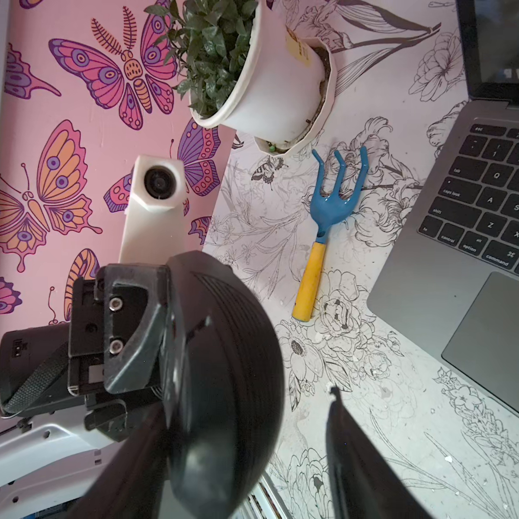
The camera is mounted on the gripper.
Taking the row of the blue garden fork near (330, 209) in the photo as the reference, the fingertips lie below it.
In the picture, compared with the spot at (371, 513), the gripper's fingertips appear higher.
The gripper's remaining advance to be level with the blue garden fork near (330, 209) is 30.6 centimetres.
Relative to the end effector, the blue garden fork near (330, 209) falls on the right.
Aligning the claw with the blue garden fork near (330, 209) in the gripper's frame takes 10.7 centimetres to the right and 3.4 centimetres down.
